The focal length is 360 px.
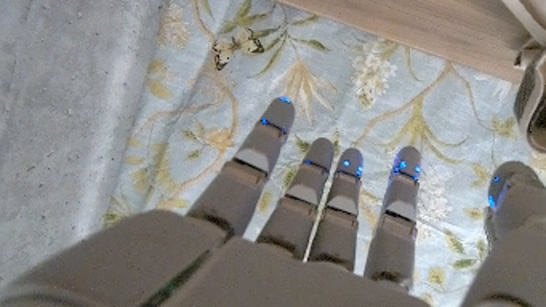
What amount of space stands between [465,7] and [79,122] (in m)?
0.56

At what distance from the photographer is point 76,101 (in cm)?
59.7

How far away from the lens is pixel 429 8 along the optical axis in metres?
0.42

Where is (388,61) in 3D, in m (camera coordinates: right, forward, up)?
(0.195, 0.577, 0.143)

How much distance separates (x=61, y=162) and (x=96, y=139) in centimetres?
6.6

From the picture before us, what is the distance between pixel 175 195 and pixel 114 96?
6.82 inches

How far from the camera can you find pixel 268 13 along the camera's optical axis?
2.032 ft

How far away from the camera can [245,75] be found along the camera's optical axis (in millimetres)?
625

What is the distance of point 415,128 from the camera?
56.4cm

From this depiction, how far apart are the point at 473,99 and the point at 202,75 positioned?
1.488 feet

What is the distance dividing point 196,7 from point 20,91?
26.5 cm

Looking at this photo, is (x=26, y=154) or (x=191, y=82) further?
(x=191, y=82)

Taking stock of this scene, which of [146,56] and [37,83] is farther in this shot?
[146,56]

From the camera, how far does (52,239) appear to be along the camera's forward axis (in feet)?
2.05

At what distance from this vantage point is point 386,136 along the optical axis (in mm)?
574

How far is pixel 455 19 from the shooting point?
1.371 ft

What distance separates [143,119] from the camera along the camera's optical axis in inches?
25.96

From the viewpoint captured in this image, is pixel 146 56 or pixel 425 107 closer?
pixel 425 107

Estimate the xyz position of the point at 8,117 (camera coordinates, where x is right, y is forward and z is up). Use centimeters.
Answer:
(-29.3, 50.8, 3.5)

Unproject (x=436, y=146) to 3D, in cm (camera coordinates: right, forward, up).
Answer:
(27.7, 55.7, 1.3)

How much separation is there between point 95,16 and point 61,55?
0.07m
